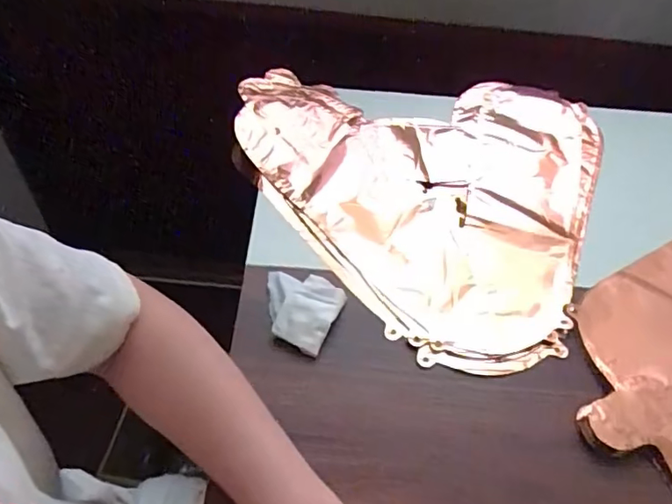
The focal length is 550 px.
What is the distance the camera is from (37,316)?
0.292 meters

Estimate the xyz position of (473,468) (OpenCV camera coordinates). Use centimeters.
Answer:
(9.8, 15.5, 39.4)

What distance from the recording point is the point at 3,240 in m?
0.284

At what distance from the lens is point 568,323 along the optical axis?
470mm

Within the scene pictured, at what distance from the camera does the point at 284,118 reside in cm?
61.5

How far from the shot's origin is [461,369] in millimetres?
445

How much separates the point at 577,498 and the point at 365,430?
0.153m

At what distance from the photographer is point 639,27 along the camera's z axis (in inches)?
42.53

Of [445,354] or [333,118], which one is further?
[333,118]

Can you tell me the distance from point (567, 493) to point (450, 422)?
9.1cm

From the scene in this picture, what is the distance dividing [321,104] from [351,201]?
0.153 metres

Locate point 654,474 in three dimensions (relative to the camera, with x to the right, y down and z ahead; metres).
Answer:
(0.227, 0.158, 0.393)

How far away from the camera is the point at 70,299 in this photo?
1.029 ft

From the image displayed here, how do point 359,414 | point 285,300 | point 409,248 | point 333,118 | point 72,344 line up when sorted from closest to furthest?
1. point 72,344
2. point 359,414
3. point 285,300
4. point 409,248
5. point 333,118

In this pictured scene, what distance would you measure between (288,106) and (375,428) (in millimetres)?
379

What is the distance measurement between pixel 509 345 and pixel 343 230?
0.179m

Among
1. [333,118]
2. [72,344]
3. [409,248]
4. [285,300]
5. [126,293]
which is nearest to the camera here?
[72,344]

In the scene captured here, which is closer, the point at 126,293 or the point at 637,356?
the point at 126,293

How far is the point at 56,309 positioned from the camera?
0.303m

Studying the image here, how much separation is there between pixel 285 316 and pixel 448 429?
15.2cm

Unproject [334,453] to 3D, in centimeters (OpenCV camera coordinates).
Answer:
(-0.1, 14.3, 39.2)

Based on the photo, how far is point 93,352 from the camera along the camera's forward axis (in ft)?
1.078
